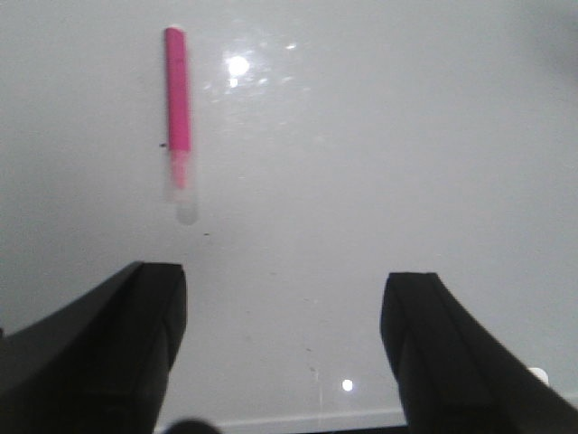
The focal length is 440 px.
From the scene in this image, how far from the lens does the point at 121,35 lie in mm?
340

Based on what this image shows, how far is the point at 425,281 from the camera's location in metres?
0.106

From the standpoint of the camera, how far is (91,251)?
29.9 cm

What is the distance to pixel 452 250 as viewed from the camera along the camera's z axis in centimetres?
29.6

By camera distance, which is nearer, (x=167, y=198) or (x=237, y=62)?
(x=167, y=198)

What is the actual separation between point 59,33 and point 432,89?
0.284 m

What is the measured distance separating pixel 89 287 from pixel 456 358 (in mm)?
266

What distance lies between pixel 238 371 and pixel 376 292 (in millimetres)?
101

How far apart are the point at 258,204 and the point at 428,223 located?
116 millimetres

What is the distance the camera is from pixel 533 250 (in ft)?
0.969

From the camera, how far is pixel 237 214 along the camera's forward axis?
11.96 inches

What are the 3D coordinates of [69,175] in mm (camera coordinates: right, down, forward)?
(-154, -15, 313)

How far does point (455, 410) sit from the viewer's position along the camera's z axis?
0.071 meters

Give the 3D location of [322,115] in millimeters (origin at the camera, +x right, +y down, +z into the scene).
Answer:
(24, -59, 320)

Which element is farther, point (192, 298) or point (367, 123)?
point (367, 123)

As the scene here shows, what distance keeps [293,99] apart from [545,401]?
0.908ft

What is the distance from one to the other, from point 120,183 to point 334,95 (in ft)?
0.540

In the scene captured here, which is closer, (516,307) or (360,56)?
(516,307)

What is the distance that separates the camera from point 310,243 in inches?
11.75

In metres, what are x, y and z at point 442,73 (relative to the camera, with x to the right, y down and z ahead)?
(0.112, -0.090, 0.327)

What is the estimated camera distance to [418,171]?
0.309 meters
